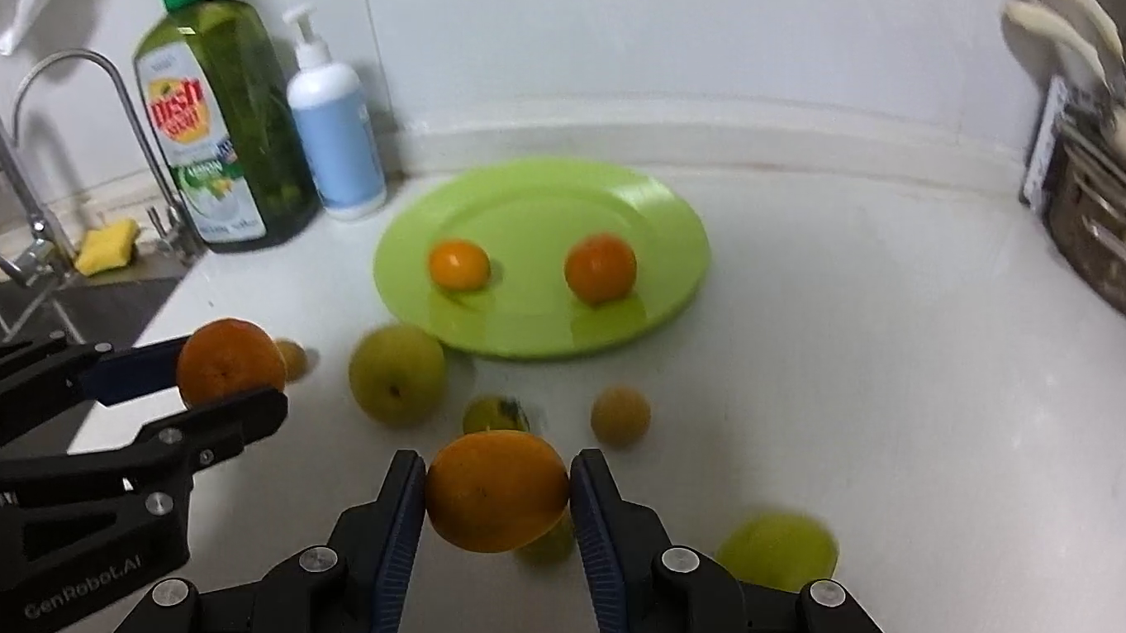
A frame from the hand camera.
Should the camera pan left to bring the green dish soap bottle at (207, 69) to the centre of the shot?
yes

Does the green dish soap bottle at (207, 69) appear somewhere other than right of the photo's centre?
yes

